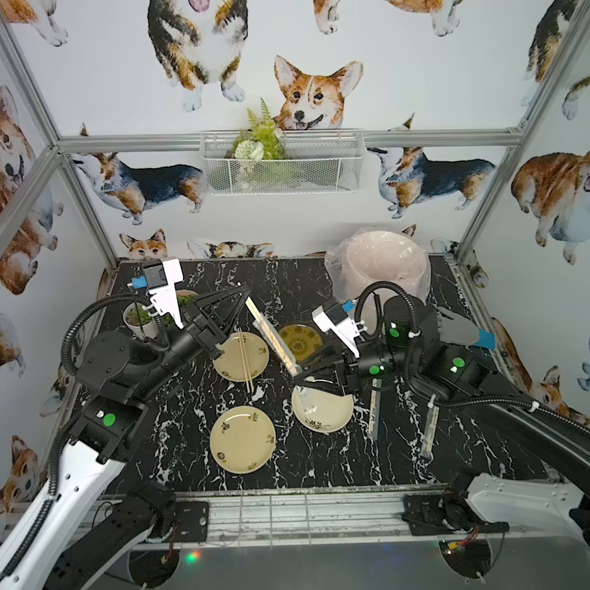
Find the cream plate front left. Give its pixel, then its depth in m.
(241, 436), 0.857 m
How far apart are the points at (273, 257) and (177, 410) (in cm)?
60.1
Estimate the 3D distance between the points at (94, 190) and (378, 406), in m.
0.99
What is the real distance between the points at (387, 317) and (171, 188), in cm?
80.4
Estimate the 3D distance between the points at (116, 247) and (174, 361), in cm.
88.2
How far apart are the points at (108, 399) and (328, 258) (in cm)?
67.2
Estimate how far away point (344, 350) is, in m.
0.57
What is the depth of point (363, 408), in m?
0.91
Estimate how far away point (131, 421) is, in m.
0.46
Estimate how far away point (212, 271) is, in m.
1.22
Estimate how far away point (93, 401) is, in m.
0.47
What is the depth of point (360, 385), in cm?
54.7
